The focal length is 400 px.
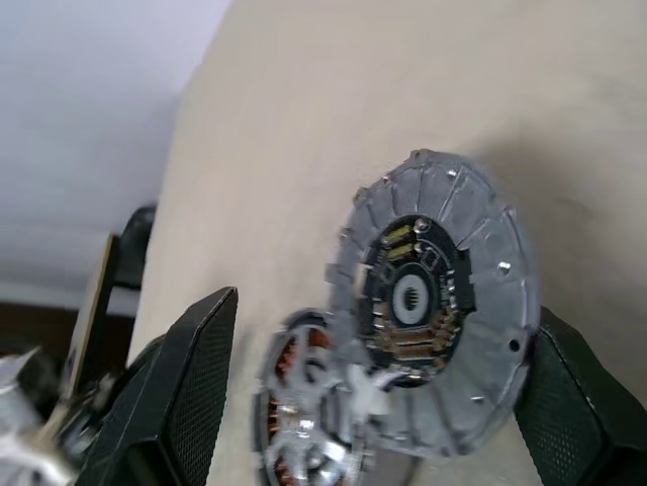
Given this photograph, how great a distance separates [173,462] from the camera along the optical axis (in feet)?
0.204

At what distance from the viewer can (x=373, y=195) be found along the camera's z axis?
4.73 inches

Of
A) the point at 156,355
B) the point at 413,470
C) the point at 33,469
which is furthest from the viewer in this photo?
the point at 33,469

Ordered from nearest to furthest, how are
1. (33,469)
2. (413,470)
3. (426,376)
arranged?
(426,376) < (413,470) < (33,469)

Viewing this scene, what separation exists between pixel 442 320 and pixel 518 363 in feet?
0.073

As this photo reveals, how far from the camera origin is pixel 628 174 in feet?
0.321

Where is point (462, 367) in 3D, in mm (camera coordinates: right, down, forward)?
(32, 27, 88)

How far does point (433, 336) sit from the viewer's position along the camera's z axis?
9.9cm

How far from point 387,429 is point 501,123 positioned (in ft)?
0.339

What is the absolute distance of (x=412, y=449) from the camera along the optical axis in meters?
0.093

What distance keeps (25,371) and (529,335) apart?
30.8cm

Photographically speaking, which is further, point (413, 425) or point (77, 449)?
point (77, 449)

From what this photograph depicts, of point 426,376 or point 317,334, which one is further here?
point 317,334

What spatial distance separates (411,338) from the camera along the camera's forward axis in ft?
0.346

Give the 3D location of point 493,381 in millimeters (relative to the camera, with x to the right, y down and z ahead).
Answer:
(35, 27, 79)

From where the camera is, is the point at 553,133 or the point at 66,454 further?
the point at 66,454

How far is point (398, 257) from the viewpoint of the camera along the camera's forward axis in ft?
0.373

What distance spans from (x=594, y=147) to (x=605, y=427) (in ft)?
0.252

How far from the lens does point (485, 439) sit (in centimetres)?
8.0

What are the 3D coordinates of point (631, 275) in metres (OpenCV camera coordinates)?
(0.074, 0.008, 0.093)

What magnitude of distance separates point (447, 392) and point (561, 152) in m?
0.076

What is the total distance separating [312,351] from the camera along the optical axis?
0.169 metres

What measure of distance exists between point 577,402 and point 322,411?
0.335ft
